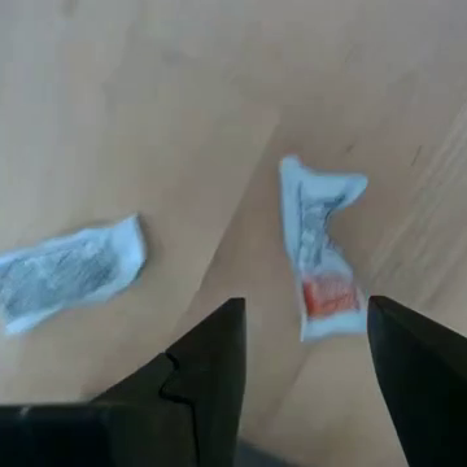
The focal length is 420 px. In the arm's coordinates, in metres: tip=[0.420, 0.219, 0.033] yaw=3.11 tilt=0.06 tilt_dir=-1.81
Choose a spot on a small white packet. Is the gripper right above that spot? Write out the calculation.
Small white packet: pixel (318, 193)
Where the gripper would land: (295, 270)
Gap right in the picture ≈ 0.006 m
Gap up in the picture ≈ 0.026 m
Picture right, in the arm's axes = (cos(yaw), sin(yaw)) = (cos(3.11), sin(3.11)) = (-1.000, 0.032)
Picture up, in the arm's axes = (-sin(yaw), cos(yaw)) = (-0.032, -1.000)
Move = gap right · picture right + gap up · picture up = 0.006 · (-1.000, 0.032) + 0.026 · (-0.032, -1.000) = (-0.007, -0.026) m
Target = tip + move = (0.420, 0.219) + (-0.007, -0.026) = (0.413, 0.193) m
Length of the move = √((-0.007)² + (-0.026)²) = 0.027 m
Lined up (within 0.02 m)? 0.027 ≥ 0.02, so no
